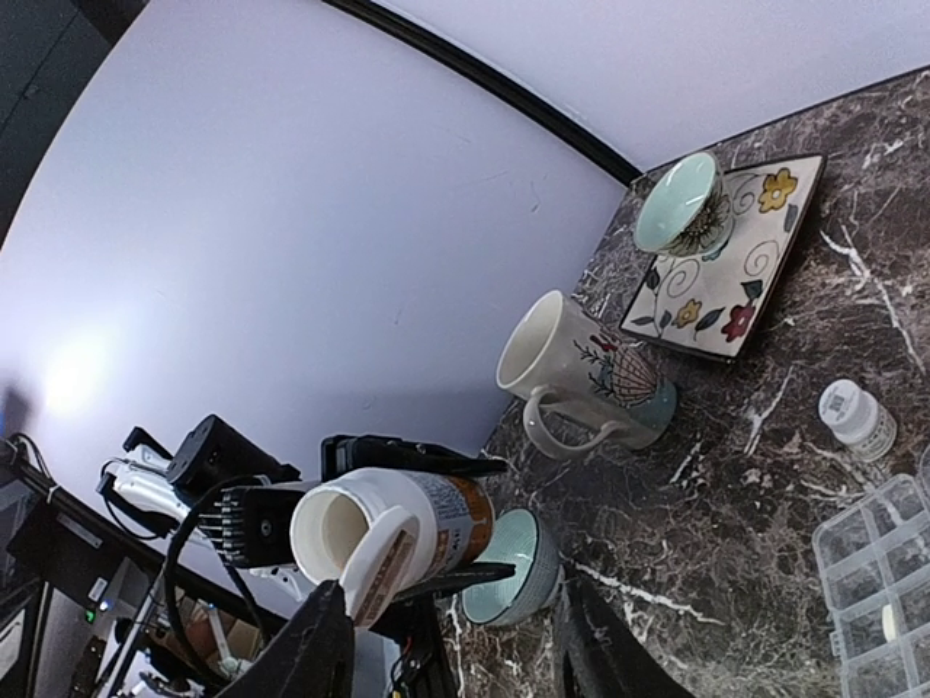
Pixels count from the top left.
If a bug swapped left and right in a detector, which object would it wrongly call the left one, the small bottle at [853, 415] or the cream mug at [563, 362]?
[1] the small bottle [2] the cream mug
[1]
Pulled directly away from the camera, would the cream mug lead the way ahead of the small bottle at [853, 415]?
[1] no [2] yes
[2]
If someone denied that the small bottle at [853, 415] is farther from the camera than the cream mug, would they be wrong or right?
[1] right [2] wrong
[1]
If this photo were rotated 90 degrees counterclockwise, would the cream mug be above or below the small bottle at [853, 415]?
[1] below [2] above
[1]
